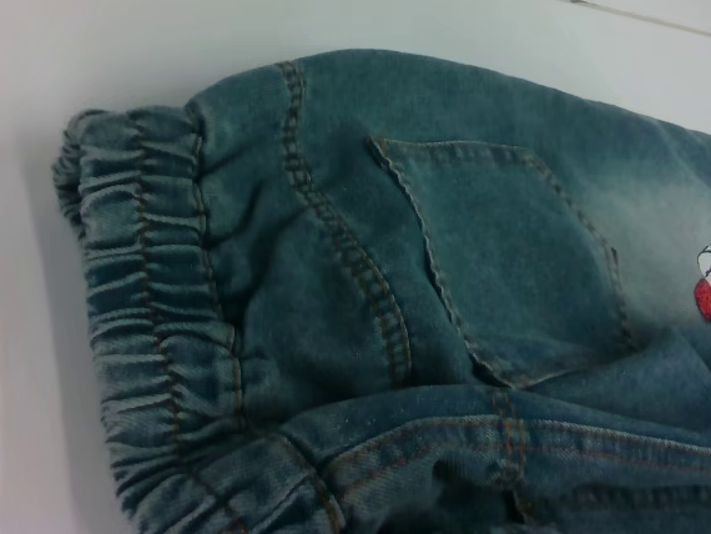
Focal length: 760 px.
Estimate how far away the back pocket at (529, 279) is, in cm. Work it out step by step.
Actual span: about 11.0 cm
Edges: (468, 143), (570, 370)
Span in pixels = sqrt((570 - 468)^2 + (370 - 143)^2) = 249 px
Depth = focal length * actual span / span in pixels = 760 * 11.0 / 249 = 33.6 cm
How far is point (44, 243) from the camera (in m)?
0.24
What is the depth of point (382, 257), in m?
0.28
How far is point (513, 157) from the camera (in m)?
0.36
